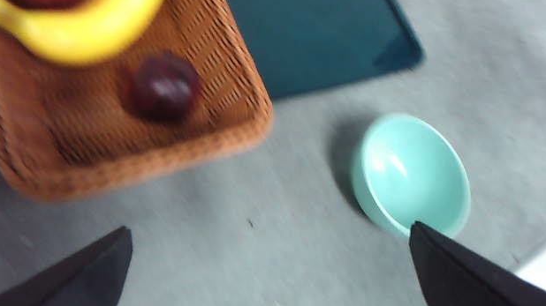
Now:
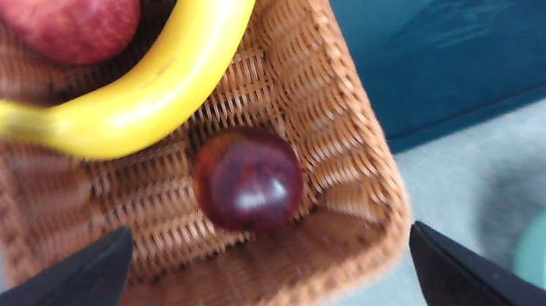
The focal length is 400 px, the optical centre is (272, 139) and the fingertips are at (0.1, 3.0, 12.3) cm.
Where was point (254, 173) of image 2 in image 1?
[166, 70]
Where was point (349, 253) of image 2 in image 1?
[228, 126]
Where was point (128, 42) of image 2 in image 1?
out of view
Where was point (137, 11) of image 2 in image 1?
out of view
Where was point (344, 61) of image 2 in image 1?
[229, 18]
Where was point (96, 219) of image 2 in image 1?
[46, 120]
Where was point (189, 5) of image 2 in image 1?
out of view
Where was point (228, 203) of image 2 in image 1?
[147, 87]
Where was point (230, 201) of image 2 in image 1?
[148, 86]
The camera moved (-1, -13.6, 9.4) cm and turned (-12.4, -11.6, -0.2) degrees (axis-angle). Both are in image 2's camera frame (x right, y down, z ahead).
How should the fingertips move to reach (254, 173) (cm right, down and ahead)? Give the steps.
Same point in image 1: (166, 70)
Lens distortion: small
Without the rotation = (166, 70) rotated by (12.4, 11.6, 0.2) degrees = (246, -21)
Disparity in y = -21 - 173 = -194 px
Pixels from centre = -21 - 139 = -160 px
Depth = (focal length × move down - pixels from centre × move ahead) / disparity = (400 × (-13.6) - (-160) × 9.4) / (-194) = (-5440 - (-1504)) / (-194) = -3936 / (-194) = 20.3 cm
Right of the camera = (x - centre x) × depth / focal length = (254 - 272) × 20.3 / 400 = -0.9 cm
Down from the camera = (y - centre y) × depth / focal length = (173 - 139) × 20.3 / 400 = 1.7 cm
From the fingertips = (right, down, depth) - fingertips = (-0.9, 1.7, 20.3) - (0.1, 3.0, 12.3) = (-1.0, -1.3, 8.0) cm
Would closing now pinch that exact spot? no
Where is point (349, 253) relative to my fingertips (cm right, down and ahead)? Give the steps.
Same point in image 1: (228, 126)
Lens distortion: small
Without the rotation = (228, 126) rotated by (12.4, 11.6, 0.2) degrees = (310, 37)
Disparity in y = 37 - 253 = -216 px
Pixels from centre = 37 - 139 = -102 px
Depth = (focal length × move down - pixels from centre × move ahead) / disparity = (400 × (-13.6) - (-102) × 9.4) / (-216) = (-5440 - (-958.8)) / (-216) = -4481.2 / (-216) = 20.7 cm
Right of the camera = (x - centre x) × depth / focal length = (349 - 272) × 20.7 / 400 = 4.0 cm
Down from the camera = (y - centre y) × depth / focal length = (253 - 139) × 20.7 / 400 = 5.9 cm
From the fingertips = (right, down, depth) - fingertips = (4.0, 5.9, 20.7) - (0.1, 3.0, 12.3) = (3.9, 2.9, 8.4) cm
Would closing now pinch that exact spot? no
